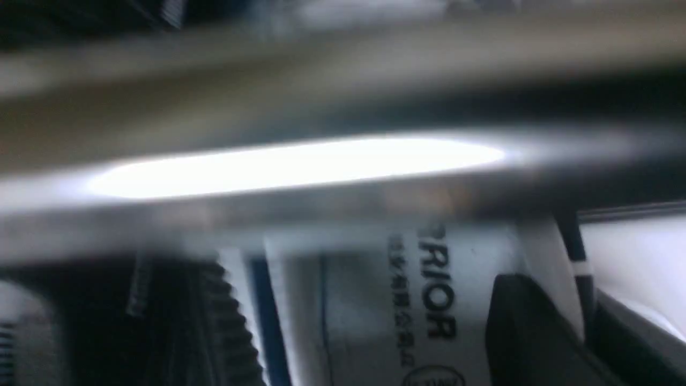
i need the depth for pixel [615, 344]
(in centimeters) 9.0 cm.
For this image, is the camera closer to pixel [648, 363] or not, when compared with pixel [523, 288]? Yes.
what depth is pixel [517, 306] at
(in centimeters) 9.8 cm.
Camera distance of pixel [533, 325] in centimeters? 9.0 cm.
